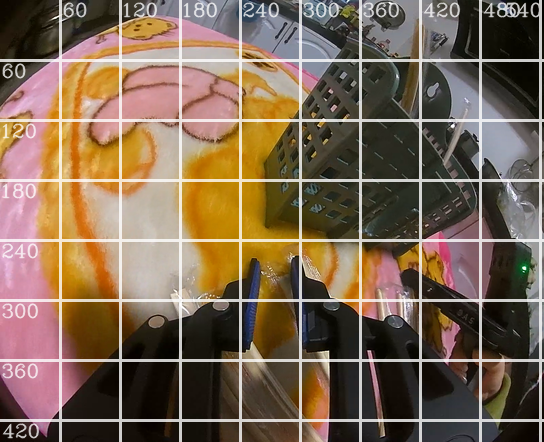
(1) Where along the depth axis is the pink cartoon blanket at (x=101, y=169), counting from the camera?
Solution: 9.6 cm from the camera.
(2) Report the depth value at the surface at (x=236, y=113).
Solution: Around 19.0 cm.
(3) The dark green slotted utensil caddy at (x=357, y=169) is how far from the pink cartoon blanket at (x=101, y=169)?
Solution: 15.2 cm
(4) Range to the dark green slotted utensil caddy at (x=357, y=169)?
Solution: Approximately 10.3 cm.
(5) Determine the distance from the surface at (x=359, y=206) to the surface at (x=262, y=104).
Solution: Looks like 17.1 cm.
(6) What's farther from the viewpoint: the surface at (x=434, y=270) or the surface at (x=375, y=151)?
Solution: Farther: the surface at (x=434, y=270)
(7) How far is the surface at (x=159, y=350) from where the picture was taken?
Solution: Close to 5.2 cm.
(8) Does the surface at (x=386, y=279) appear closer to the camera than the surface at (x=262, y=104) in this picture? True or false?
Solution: true
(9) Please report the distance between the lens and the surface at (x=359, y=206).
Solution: 13.5 cm from the camera.
